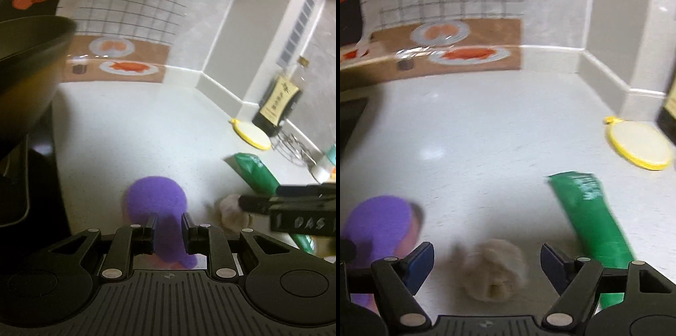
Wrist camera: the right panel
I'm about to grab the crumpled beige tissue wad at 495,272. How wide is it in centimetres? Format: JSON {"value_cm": 5.3}
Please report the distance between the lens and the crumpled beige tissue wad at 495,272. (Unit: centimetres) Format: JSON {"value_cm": 18.0}
